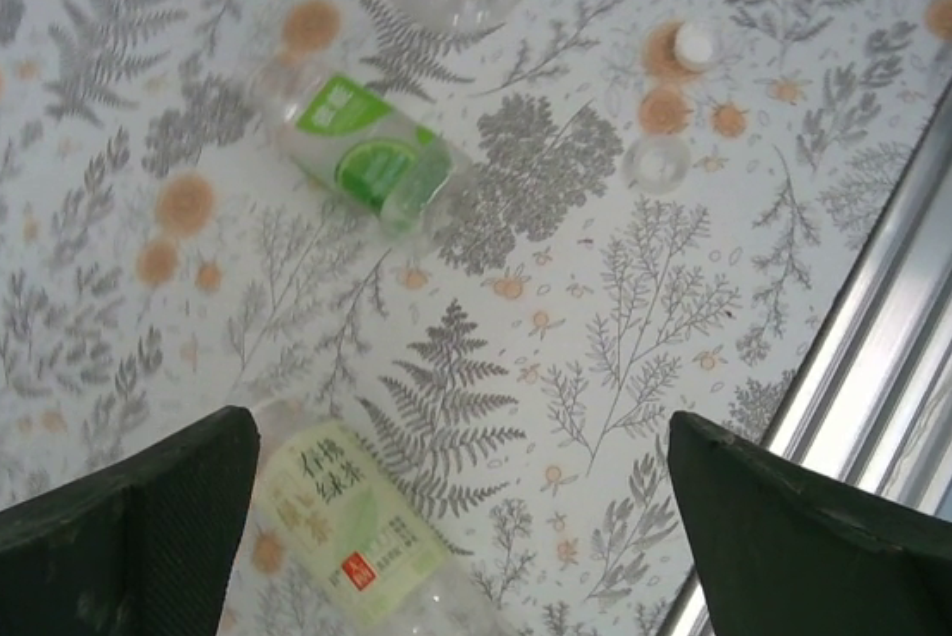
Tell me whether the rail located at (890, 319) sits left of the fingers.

No

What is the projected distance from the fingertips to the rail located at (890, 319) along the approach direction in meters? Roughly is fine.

0.17

